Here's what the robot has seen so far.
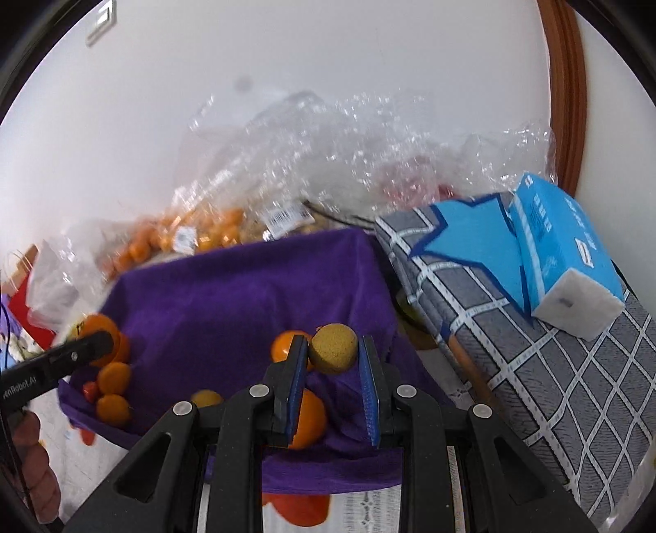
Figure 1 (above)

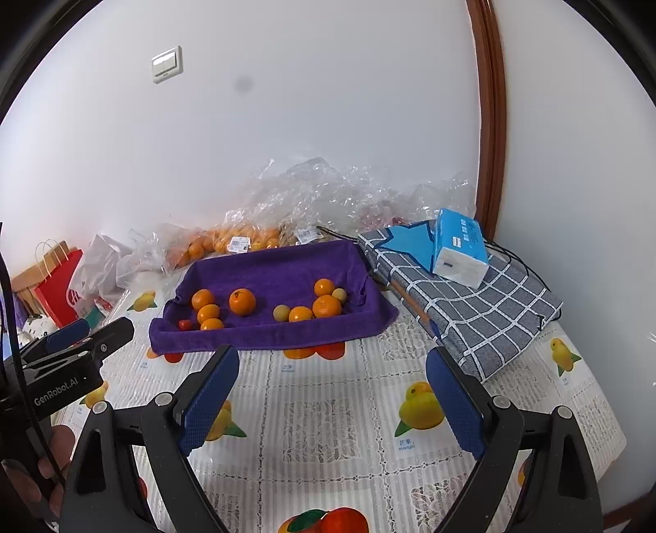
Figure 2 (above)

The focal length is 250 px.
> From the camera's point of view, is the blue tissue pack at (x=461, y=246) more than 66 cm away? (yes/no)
No.
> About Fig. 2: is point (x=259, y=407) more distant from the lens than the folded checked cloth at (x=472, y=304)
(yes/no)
No.
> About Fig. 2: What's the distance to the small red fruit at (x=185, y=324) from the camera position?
34.3 cm.
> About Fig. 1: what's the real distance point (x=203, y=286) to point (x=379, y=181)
24.8 cm.
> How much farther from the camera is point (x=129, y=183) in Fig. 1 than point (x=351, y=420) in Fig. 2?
10.6 cm.
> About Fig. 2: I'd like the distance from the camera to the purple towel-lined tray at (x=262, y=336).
31.9 cm.
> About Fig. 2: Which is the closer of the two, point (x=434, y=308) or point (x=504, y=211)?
Point (x=434, y=308).
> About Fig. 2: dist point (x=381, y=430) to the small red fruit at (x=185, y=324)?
31.6 cm.
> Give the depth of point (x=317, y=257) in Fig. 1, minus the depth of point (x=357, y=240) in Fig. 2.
-24.3 cm.
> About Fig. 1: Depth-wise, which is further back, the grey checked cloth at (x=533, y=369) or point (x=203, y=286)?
Point (x=203, y=286).
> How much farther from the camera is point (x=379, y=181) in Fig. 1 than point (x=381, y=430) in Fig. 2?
7.3 cm.
